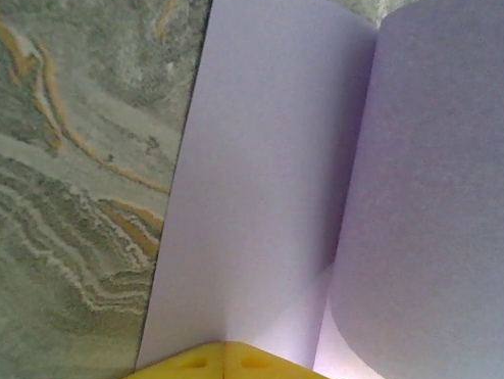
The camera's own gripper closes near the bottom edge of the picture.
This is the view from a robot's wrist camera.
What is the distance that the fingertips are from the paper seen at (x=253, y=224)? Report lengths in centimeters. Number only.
3.6
